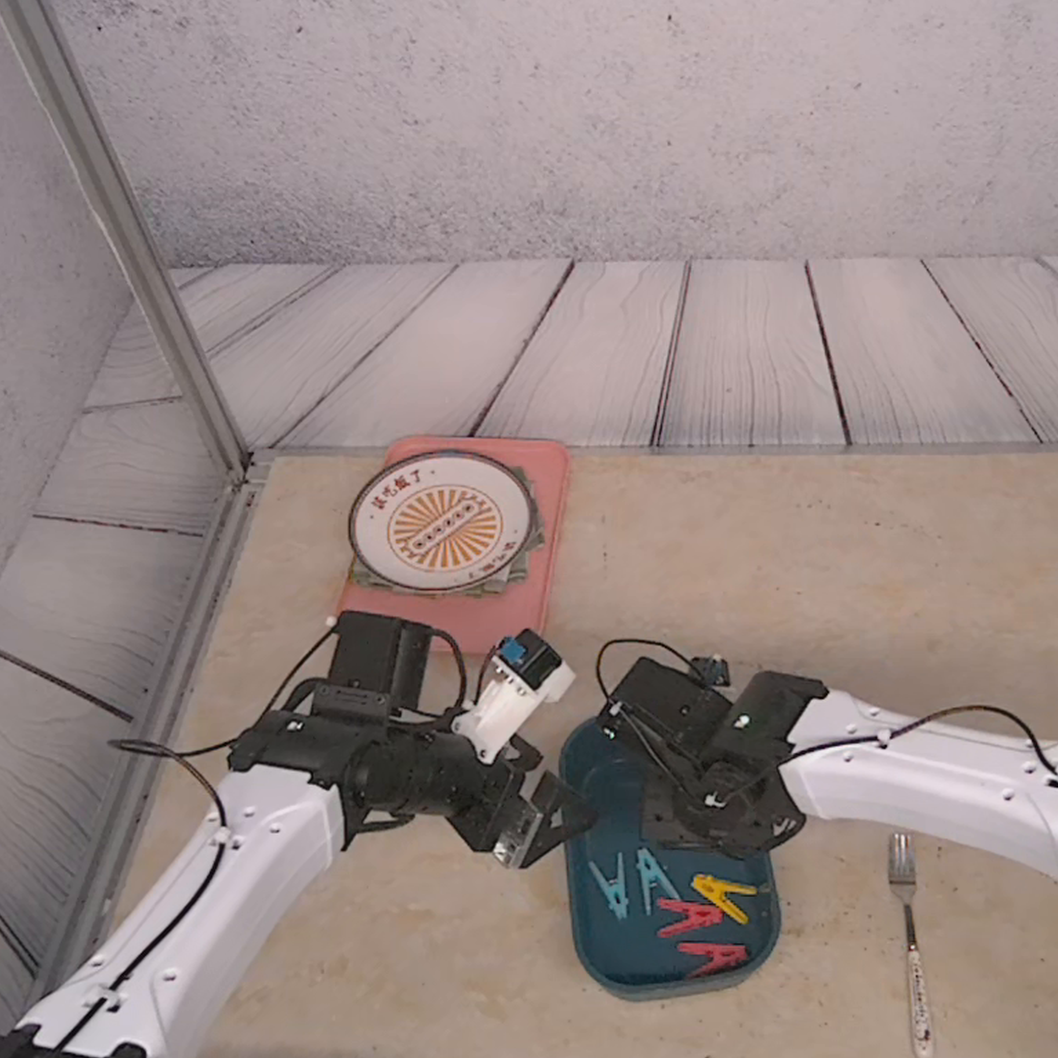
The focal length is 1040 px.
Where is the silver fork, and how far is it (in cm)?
(904, 877), 90.5 cm
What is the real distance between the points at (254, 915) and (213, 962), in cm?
3.4
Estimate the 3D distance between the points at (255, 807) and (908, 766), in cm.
34.6
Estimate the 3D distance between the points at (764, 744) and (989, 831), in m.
0.139
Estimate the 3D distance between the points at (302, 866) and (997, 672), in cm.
71.9
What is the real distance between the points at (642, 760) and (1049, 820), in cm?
28.6
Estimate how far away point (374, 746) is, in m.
0.618
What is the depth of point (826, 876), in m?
0.906
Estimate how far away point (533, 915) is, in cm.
88.2
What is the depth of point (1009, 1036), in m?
0.815
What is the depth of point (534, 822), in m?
0.718
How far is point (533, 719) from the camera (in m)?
0.739
